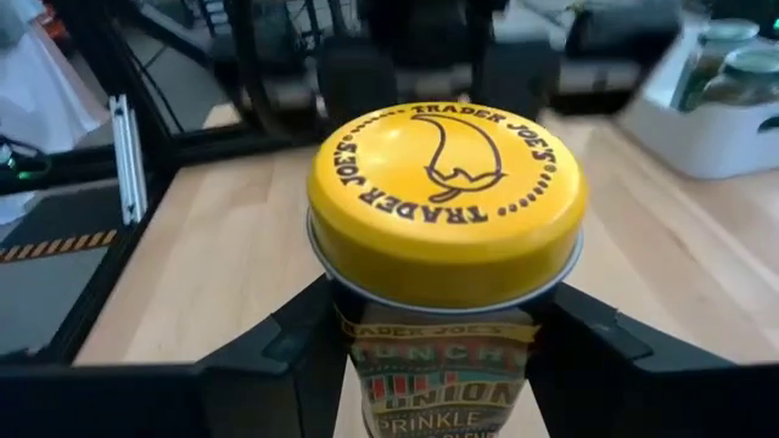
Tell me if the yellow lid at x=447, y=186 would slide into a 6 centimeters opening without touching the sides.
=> Yes
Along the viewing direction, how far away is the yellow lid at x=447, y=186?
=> 5.9 centimeters
